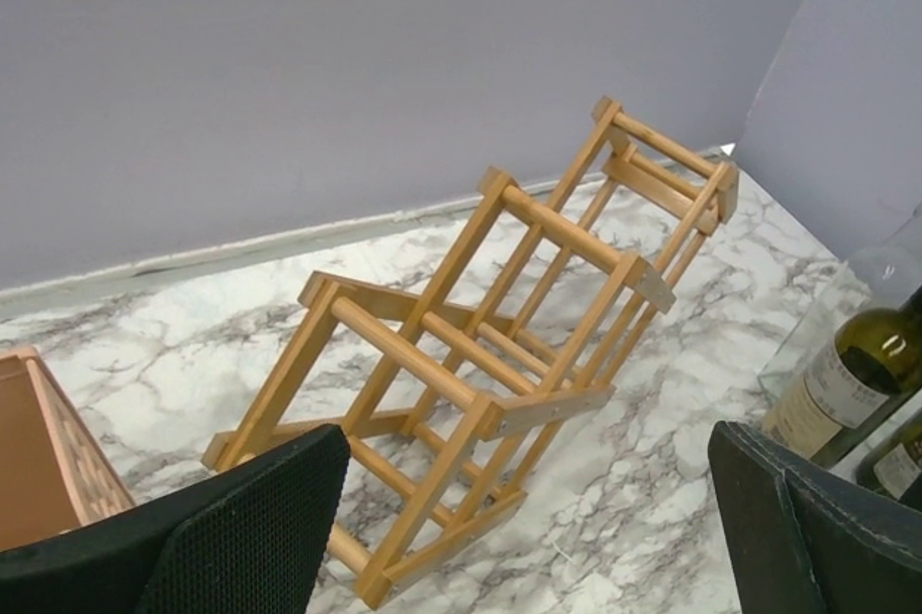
How much does the wrist need to advance for the fingertips to be even with the bottle at (868,371)? (in cm) -> 21.2 centimeters
Do we move right or left to line up with the label at (825,406)? -> right
What forward distance along the tool axis separates the fingertips from the label at (825,406)? (in cm) -> 21.2 centimeters
How far apart sideways are the gripper tips and the bottle at (868,371), and in what direction? (in cm) -> 23.9 centimeters to the right
